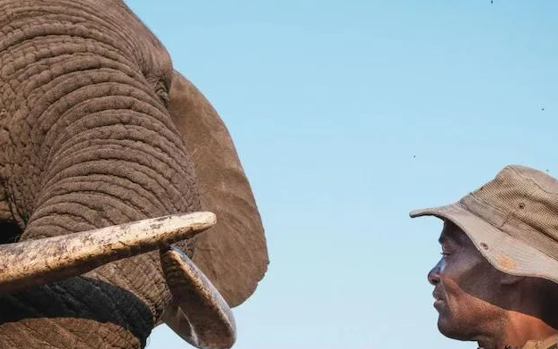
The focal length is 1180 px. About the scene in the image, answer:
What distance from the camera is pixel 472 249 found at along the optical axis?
128 inches

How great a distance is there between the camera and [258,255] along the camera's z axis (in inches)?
300

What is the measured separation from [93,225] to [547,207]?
1823mm

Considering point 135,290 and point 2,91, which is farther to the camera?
point 2,91

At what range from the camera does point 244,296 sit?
7.38 meters

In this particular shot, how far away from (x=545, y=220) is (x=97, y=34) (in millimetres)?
2857

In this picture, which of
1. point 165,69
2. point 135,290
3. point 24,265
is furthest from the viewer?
point 165,69

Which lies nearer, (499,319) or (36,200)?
(499,319)

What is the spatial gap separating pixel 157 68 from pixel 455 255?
3.05 metres

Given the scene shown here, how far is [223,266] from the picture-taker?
732cm

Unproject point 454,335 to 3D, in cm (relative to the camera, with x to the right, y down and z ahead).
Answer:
(48, 44, 326)

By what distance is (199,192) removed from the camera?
5.10 m

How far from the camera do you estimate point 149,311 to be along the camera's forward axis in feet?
14.5

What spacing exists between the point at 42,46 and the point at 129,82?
18.0 inches

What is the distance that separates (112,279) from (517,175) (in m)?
1.71

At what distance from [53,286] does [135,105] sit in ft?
3.62

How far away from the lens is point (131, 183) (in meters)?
4.57

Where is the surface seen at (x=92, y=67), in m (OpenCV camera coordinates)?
(-0.82, -0.47, 5.16)

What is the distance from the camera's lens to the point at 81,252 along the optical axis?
3663 mm

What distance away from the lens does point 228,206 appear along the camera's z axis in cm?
753

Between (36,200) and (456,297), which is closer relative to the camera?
(456,297)

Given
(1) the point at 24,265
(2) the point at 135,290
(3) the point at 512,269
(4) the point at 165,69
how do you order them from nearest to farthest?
(3) the point at 512,269 < (1) the point at 24,265 < (2) the point at 135,290 < (4) the point at 165,69

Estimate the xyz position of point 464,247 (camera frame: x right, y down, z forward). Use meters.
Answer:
(0.51, 0.20, 3.27)
